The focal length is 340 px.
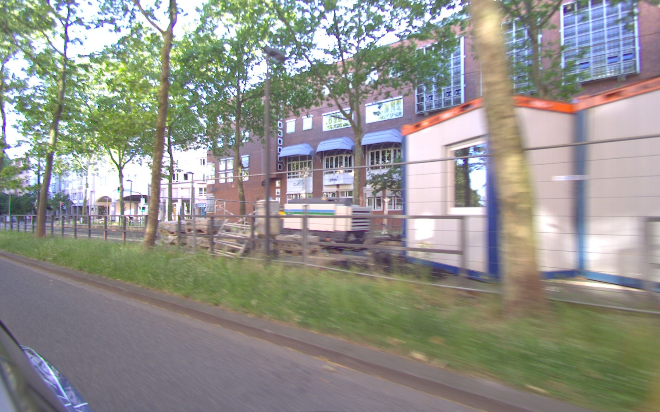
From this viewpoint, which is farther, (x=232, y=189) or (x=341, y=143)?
(x=232, y=189)

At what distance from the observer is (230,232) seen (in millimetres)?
8605

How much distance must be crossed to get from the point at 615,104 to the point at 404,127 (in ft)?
11.1

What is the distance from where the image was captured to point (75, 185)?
7894 centimetres

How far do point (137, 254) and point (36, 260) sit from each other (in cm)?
400

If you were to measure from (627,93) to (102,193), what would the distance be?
82.7m

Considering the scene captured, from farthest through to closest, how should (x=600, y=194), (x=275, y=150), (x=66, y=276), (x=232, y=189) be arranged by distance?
1. (x=232, y=189)
2. (x=275, y=150)
3. (x=66, y=276)
4. (x=600, y=194)

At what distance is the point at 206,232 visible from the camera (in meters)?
9.58

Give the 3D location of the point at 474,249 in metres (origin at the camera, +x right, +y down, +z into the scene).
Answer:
(2.31, 0.67, 5.30)

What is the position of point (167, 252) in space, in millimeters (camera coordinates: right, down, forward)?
(-3784, 1128, 8260)

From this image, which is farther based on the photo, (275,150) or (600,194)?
(275,150)

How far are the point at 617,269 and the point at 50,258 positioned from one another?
13.0 meters

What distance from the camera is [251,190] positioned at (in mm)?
44963

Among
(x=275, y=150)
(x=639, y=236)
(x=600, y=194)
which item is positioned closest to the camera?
(x=639, y=236)

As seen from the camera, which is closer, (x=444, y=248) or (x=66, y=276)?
(x=444, y=248)

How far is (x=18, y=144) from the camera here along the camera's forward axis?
15.0 metres

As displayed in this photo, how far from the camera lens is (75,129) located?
124 feet

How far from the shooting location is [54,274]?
8215 millimetres

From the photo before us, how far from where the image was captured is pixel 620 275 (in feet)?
16.1

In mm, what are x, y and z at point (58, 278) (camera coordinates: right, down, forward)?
(-5989, 1614, 7710)

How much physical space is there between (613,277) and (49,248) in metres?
13.8

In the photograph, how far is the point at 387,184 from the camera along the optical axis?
28172mm

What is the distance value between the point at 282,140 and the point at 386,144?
14.3 meters
